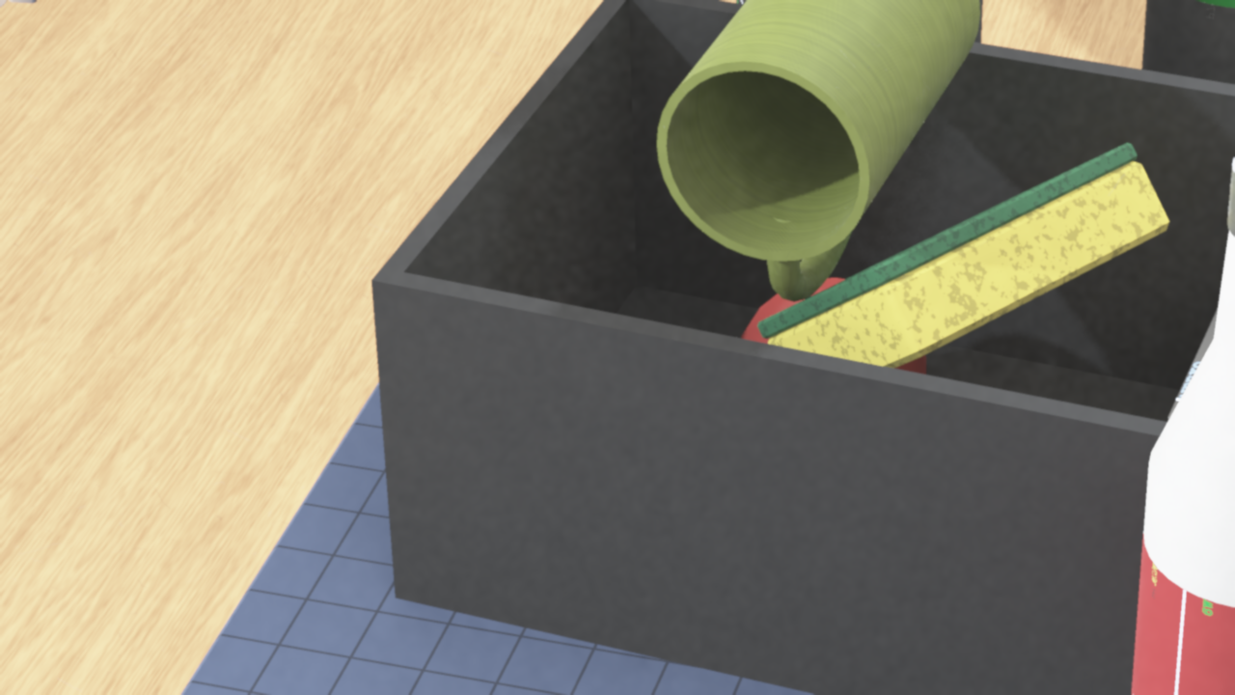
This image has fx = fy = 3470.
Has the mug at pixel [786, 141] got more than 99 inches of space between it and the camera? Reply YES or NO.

NO

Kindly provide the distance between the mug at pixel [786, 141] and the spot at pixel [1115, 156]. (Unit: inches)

4

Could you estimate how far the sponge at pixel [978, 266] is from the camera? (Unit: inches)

41

